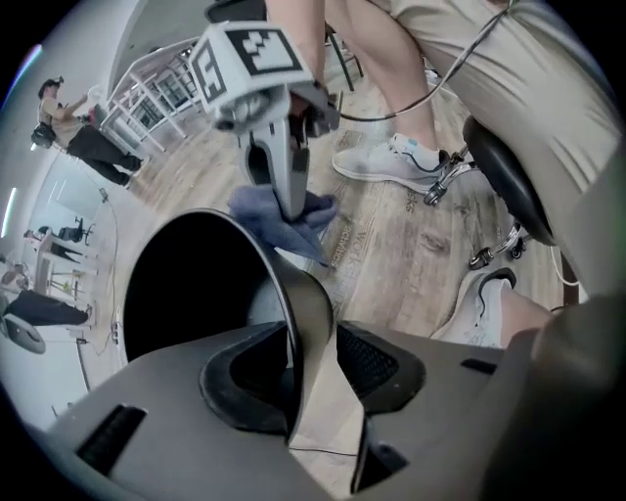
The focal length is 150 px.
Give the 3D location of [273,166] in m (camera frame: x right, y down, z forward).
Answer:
(-0.039, -0.079, 0.127)

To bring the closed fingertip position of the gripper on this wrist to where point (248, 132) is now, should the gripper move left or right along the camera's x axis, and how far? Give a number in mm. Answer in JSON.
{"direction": "left", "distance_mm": 77}

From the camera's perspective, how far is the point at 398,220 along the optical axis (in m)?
0.337

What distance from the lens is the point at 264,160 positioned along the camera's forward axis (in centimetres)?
15.7

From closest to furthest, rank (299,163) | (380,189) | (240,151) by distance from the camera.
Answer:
(299,163), (240,151), (380,189)

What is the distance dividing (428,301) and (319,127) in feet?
1.230

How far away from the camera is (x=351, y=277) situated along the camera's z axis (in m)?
0.315

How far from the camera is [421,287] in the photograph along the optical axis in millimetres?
279

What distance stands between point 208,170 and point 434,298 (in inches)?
36.58

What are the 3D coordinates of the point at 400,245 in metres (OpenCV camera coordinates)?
(0.202, -0.011, 0.317)

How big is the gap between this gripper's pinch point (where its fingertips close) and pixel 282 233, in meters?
0.096

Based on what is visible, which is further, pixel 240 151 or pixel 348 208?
pixel 348 208

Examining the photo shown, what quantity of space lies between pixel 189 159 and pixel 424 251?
1197 mm

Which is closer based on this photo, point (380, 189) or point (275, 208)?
point (275, 208)

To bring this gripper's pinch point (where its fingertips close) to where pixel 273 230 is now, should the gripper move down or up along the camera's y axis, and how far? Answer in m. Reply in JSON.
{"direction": "up", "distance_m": 0.074}

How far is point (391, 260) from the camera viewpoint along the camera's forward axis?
31.0 cm

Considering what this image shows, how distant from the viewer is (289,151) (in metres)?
0.112

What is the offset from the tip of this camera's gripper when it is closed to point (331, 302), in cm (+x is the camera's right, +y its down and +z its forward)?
(2.8, 6.1, 19.5)

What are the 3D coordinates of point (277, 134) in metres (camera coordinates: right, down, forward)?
(-0.031, -0.099, 0.106)

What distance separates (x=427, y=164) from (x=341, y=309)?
0.392m

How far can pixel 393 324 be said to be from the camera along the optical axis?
26.7 centimetres

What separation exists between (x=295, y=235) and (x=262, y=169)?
0.091 metres

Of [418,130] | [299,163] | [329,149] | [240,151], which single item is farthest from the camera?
[329,149]

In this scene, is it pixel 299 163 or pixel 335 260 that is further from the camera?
pixel 335 260

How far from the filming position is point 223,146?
1.951ft

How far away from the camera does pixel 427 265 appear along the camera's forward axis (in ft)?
0.952

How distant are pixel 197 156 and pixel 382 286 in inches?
42.74
